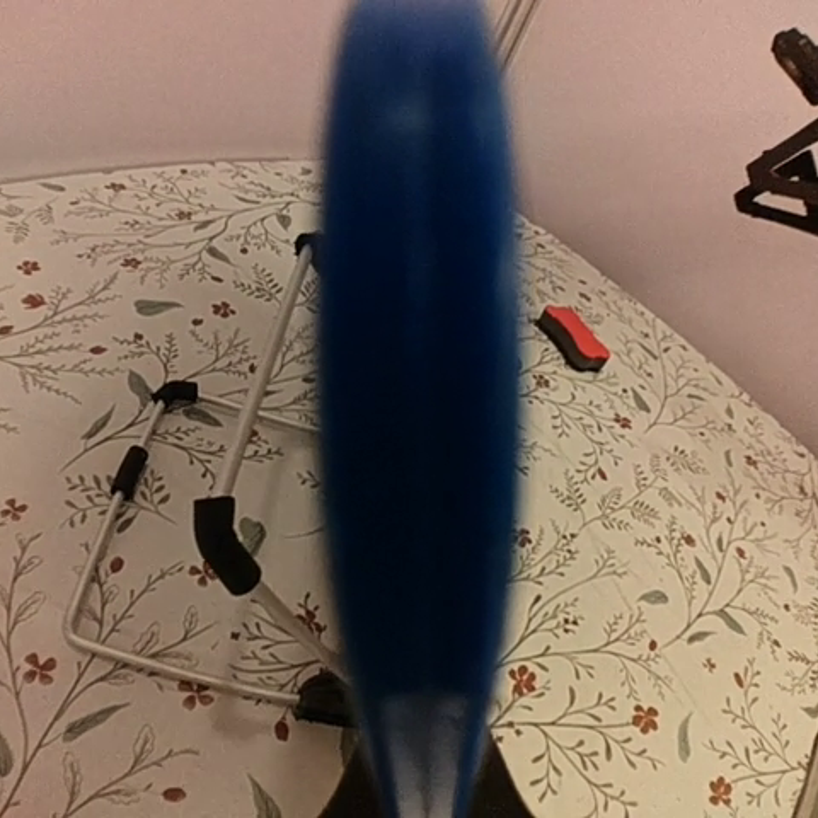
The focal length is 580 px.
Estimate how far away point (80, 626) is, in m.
0.190
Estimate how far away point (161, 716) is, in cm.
17.9
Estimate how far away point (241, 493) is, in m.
0.270
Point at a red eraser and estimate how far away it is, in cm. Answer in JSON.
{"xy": [583, 350], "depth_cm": 47.5}
